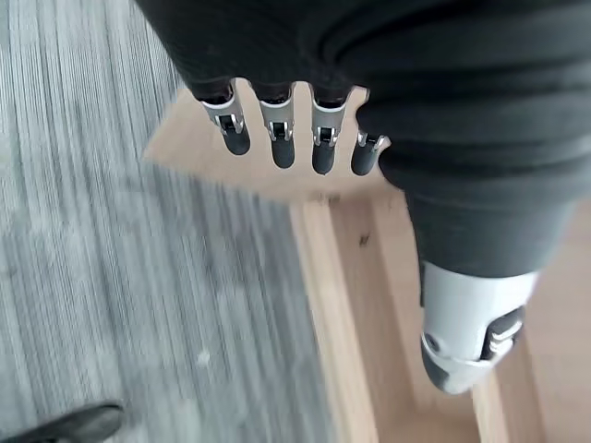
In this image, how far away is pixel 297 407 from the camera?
784mm

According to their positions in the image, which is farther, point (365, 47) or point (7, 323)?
point (7, 323)

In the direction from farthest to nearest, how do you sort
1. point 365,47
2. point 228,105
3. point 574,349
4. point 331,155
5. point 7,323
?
point 574,349
point 7,323
point 331,155
point 228,105
point 365,47

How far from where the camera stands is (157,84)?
2.154 ft

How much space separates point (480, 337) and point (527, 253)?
26mm

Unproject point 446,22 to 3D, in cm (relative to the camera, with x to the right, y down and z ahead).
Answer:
(2.1, -3.1, 4.2)

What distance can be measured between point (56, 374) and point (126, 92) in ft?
1.804

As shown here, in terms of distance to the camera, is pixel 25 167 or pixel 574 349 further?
pixel 574 349

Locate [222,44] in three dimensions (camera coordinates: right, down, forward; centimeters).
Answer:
(-1.9, -4.6, 7.0)

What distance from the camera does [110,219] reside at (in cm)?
56.2

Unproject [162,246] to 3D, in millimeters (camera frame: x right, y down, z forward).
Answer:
(-294, 21, 616)

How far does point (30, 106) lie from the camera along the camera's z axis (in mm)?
507

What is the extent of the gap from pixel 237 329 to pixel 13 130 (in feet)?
1.863

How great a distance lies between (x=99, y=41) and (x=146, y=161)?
255 millimetres

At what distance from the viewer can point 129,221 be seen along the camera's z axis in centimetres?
58.3

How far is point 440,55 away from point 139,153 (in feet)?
2.257

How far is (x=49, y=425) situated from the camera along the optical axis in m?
0.458

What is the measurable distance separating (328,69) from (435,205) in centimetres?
3.9

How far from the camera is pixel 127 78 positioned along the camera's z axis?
0.617 metres

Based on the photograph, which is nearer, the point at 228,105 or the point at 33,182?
the point at 228,105

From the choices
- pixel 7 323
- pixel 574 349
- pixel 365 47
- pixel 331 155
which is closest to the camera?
pixel 365 47

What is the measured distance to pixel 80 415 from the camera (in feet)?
1.592

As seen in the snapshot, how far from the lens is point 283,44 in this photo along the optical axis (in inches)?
2.54
